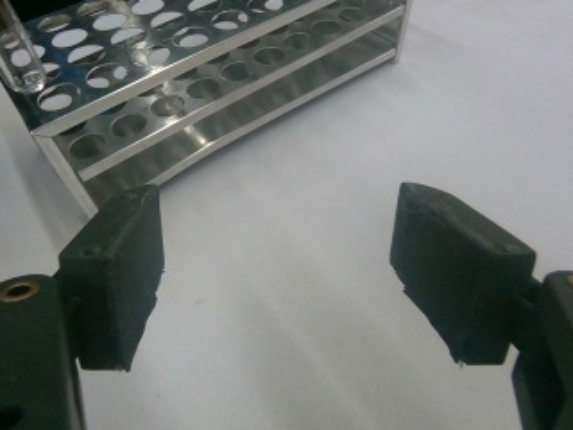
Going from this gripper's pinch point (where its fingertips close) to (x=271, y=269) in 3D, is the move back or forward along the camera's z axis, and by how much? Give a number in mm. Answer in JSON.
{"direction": "forward", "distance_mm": 79}

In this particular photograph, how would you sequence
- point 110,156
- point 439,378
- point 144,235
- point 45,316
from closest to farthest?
point 45,316
point 144,235
point 439,378
point 110,156

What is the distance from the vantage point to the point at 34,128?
15.0 cm

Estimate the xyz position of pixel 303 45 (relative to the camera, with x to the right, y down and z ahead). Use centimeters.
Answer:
(1.0, -10.1, 23.5)

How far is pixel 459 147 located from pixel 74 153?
21.2 cm

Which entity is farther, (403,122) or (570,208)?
(403,122)

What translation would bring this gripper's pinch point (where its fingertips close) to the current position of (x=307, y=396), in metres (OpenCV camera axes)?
(0.010, 0.066, 0.043)

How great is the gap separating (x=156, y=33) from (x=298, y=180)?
108 mm

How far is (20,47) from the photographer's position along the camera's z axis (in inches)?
5.89

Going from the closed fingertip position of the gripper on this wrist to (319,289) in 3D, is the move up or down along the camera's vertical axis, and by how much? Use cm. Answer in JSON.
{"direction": "down", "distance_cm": 2.8}

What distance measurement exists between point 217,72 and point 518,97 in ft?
0.643

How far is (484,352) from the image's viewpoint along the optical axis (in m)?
0.079

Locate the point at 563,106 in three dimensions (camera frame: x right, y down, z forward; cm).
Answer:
(17.3, -6.8, 26.1)

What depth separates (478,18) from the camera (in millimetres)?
331

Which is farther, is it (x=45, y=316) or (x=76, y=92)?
(x=76, y=92)

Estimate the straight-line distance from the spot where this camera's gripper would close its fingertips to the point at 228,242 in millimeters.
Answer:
94

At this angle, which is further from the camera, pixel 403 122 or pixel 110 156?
pixel 403 122

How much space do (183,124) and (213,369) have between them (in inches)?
4.81

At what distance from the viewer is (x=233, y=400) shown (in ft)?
0.509

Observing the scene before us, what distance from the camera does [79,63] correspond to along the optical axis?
0.574 feet

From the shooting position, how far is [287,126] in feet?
0.839

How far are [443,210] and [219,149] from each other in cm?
17.8

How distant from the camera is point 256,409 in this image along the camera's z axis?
15.3cm

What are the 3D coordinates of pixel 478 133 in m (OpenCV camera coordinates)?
(0.116, -0.049, 0.247)

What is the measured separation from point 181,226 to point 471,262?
0.161m

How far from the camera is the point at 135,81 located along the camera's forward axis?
16.8 cm

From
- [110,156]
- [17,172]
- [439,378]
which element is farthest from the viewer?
[17,172]
